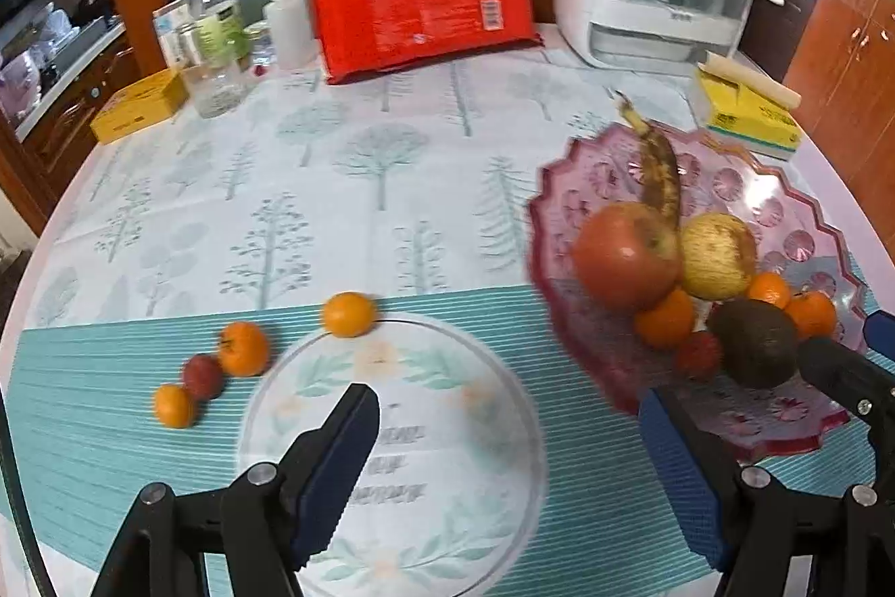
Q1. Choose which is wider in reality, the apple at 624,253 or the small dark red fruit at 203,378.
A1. the apple

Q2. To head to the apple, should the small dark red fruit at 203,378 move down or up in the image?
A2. up

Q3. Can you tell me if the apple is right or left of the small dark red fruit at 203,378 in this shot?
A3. right

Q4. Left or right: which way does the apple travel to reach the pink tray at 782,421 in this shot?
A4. right

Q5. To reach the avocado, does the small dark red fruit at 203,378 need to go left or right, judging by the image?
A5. right

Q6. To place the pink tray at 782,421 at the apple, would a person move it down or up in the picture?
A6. up

